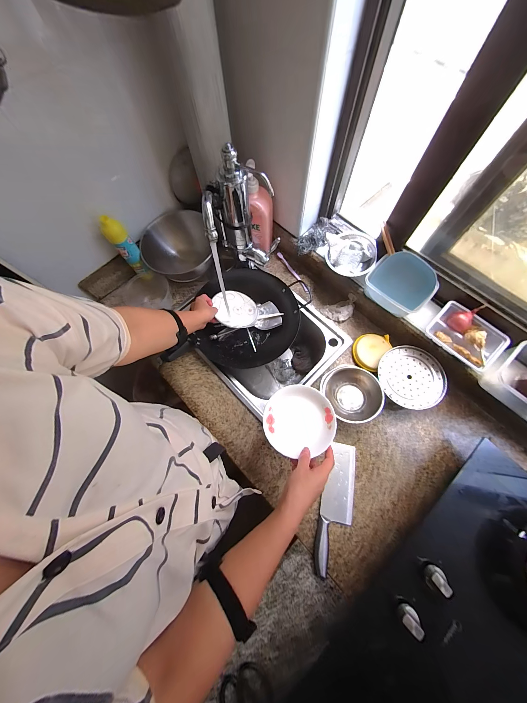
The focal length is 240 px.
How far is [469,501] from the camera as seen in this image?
1.935ft

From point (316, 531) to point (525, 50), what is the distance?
90.3 centimetres

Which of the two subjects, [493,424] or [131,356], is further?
[493,424]

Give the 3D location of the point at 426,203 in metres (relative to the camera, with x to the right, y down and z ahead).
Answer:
(0.358, -0.326, 0.524)

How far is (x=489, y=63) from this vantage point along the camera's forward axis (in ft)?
1.15

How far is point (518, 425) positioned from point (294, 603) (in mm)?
679

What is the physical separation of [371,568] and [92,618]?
23.30 inches

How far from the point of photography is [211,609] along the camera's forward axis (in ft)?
0.97

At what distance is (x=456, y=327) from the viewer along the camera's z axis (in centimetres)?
60.7

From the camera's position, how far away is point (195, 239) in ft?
2.67

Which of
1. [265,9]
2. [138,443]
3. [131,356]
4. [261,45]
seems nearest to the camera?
[138,443]

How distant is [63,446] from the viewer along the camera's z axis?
0.19 m

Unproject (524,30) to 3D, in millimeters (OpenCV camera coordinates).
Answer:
(343, -422, 313)

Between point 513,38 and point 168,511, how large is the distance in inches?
29.45

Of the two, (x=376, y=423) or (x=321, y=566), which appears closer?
(x=321, y=566)

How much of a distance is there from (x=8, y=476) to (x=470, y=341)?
2.687ft

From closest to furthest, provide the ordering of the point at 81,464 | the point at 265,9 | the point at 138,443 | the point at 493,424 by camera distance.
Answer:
the point at 81,464
the point at 138,443
the point at 265,9
the point at 493,424

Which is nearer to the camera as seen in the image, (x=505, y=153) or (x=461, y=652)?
(x=505, y=153)

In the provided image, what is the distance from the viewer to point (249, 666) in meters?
0.49

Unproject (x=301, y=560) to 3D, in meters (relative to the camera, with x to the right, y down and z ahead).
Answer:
(0.087, 0.478, 0.544)

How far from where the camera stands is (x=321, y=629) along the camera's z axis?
500 mm

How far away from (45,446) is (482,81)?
2.371ft

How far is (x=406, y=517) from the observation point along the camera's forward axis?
0.57 meters
